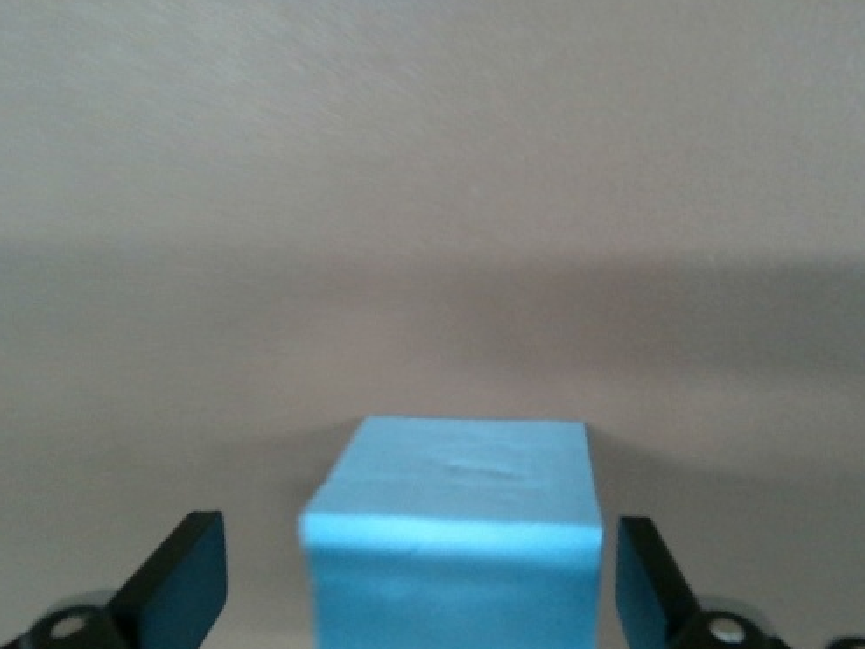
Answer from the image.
Tell me the distance from the viewpoint to the blue block near 454,532. (Unit: centimetres) A rough figure will do. Digits only.
Answer:
14
